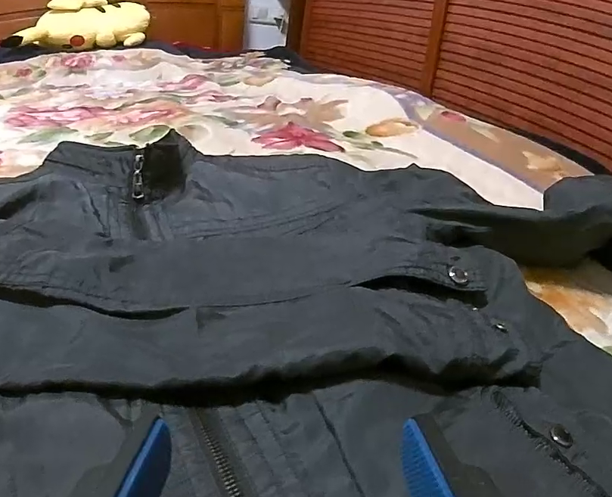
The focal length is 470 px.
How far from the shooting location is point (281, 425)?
0.196 m

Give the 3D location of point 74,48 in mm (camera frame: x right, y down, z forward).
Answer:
(-749, -684, 1308)

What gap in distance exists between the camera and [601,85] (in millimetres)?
729

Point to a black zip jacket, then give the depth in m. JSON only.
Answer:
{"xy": [218, 377], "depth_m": 0.204}

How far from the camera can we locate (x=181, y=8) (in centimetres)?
163.1

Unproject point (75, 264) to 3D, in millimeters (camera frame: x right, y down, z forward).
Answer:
(-150, 7, 279)

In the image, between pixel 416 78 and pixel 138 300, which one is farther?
pixel 416 78

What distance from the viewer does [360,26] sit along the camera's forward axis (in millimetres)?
1326

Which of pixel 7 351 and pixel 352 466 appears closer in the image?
pixel 352 466

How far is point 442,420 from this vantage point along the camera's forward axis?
0.669 feet

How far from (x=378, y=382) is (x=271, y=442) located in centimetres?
6.4

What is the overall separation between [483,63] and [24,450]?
1.094 m

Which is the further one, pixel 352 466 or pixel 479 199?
pixel 479 199

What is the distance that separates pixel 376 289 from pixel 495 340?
0.078 meters

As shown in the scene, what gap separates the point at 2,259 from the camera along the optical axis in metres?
0.268

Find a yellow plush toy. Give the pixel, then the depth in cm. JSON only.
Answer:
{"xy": [89, 21], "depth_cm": 130.8}

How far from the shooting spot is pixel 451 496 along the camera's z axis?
7.7 centimetres

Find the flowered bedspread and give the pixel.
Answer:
(157,104)

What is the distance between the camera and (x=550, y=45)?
805mm

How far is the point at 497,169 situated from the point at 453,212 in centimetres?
30.7
